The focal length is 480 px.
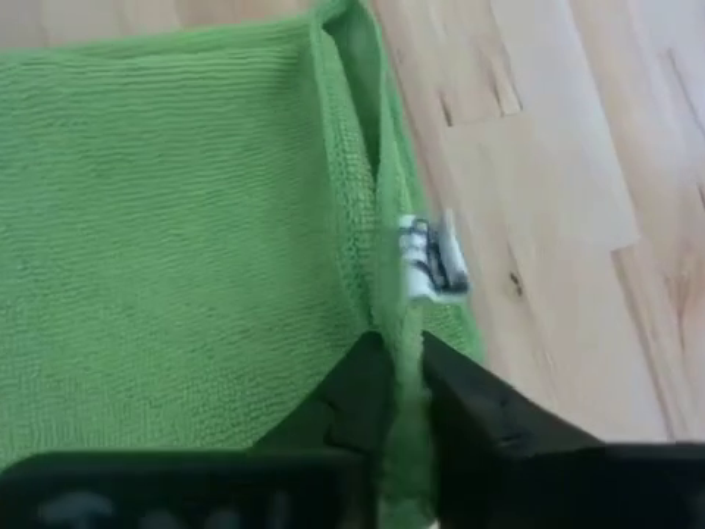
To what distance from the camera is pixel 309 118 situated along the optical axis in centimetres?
16.5

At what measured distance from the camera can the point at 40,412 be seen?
0.136 m

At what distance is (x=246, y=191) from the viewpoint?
0.528ft

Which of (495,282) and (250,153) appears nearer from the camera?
(250,153)

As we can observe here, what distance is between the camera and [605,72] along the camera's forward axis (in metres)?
0.235

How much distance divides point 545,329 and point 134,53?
0.190 meters

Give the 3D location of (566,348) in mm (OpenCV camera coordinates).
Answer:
(94, 37, 209)

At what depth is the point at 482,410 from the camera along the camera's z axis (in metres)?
0.068

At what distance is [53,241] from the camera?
0.142m

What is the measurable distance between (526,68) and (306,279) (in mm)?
148

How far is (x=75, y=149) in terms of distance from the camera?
0.144 meters

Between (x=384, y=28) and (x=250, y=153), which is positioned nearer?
(x=250, y=153)

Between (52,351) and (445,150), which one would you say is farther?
(445,150)

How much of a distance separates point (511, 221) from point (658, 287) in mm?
86

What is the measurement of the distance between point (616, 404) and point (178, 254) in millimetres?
196

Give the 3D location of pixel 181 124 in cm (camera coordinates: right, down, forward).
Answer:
(-5.5, -4.5, 15.3)

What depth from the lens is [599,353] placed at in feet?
0.702
